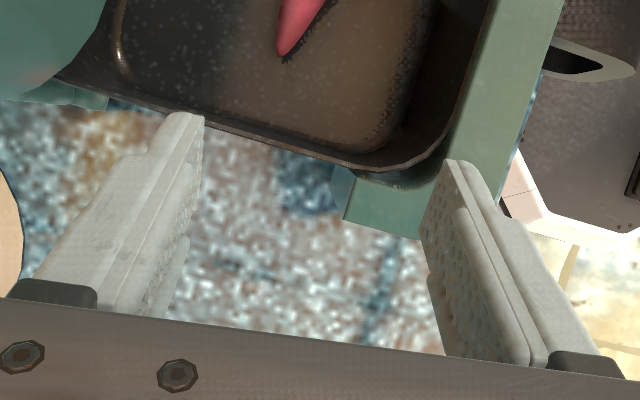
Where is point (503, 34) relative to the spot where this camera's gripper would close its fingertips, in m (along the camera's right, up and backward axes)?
(0.084, 0.068, -0.072)

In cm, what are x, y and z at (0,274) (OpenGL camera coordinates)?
(-25.7, -6.0, -39.8)

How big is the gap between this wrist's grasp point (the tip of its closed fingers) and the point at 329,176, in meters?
0.25

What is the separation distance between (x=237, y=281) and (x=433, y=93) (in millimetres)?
223

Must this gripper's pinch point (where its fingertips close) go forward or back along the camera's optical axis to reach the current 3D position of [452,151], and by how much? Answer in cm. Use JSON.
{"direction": "forward", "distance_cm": 7.9}

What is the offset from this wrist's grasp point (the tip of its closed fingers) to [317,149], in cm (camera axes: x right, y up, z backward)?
(-0.1, 2.2, -13.6)

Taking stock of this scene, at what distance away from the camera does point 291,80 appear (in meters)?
0.36

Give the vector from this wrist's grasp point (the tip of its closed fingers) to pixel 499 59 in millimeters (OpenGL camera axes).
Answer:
(83, 57, -73)

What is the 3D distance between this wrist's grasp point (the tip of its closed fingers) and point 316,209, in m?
0.25

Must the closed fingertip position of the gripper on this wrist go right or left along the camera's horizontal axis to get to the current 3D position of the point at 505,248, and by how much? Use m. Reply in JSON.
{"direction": "right", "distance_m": 0.043}

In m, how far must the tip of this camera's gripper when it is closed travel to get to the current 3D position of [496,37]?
0.13

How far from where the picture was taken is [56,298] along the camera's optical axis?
7.5 cm

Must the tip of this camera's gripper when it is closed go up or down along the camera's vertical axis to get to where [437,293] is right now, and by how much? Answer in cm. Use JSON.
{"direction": "down", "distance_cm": 3.2}

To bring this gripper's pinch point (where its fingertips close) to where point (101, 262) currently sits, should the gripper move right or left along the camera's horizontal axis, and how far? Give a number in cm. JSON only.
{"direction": "left", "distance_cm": 3.7}

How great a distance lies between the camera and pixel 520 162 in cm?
96.1

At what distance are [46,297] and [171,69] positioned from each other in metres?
0.31

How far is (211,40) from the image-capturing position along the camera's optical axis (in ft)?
1.16

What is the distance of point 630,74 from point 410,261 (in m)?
0.21

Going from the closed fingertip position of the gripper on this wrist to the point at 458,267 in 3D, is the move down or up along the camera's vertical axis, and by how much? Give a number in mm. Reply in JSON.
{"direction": "down", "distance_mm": 24}

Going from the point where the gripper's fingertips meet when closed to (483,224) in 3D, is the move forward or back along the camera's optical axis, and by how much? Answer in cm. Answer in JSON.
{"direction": "back", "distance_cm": 3.2}
